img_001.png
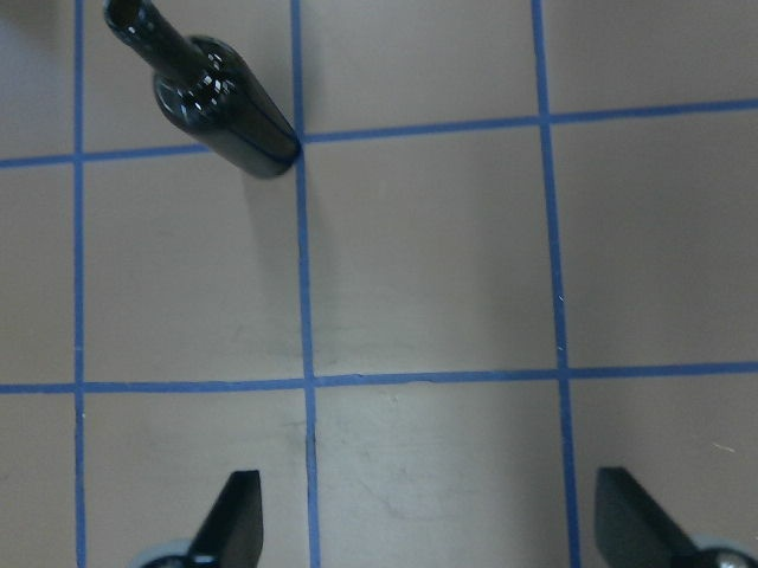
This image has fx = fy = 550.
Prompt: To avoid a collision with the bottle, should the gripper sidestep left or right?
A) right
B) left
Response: A

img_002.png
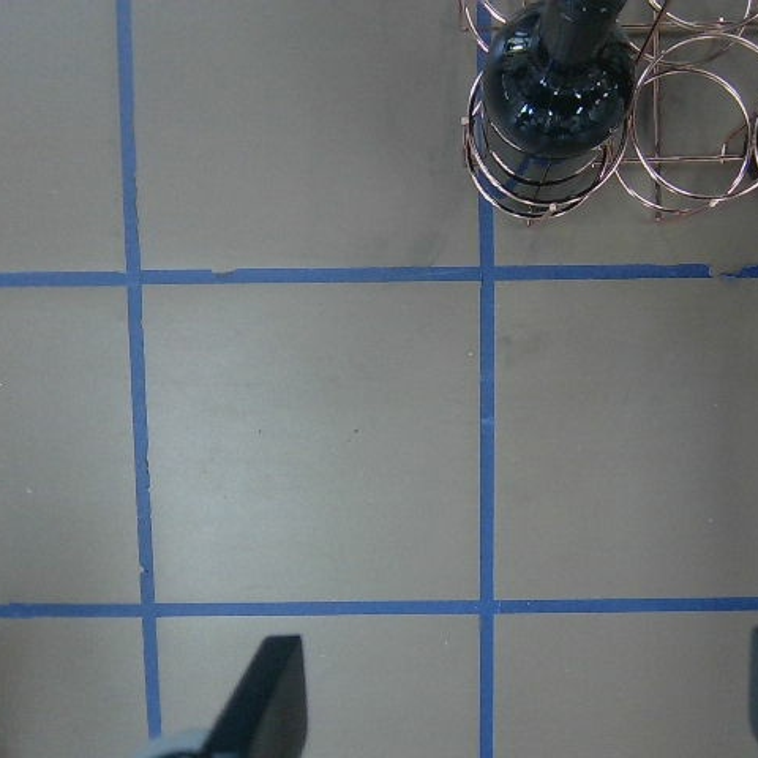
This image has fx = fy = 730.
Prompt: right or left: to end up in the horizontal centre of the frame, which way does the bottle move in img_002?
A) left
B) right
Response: A

